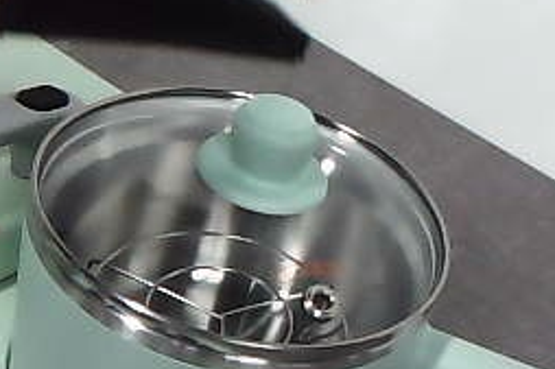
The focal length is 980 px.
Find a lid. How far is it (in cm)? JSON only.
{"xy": [226, 225], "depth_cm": 43.0}
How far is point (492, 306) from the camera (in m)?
0.62
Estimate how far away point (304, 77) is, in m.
0.78
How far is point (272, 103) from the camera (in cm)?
41.4
